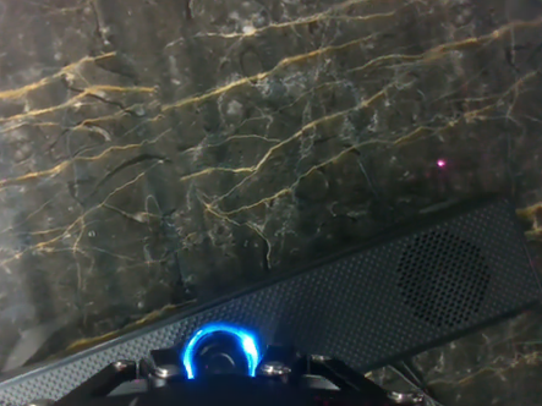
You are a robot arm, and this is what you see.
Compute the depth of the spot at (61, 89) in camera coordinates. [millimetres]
The depth is 311 mm.
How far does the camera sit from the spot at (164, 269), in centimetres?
The spot at (164, 269) sits about 32.6 cm away.
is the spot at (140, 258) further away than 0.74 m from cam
Nope
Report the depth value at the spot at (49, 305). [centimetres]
The depth is 32.2 cm.
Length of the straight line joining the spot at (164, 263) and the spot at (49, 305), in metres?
Around 0.073 m.
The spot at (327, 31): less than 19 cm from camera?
Nope
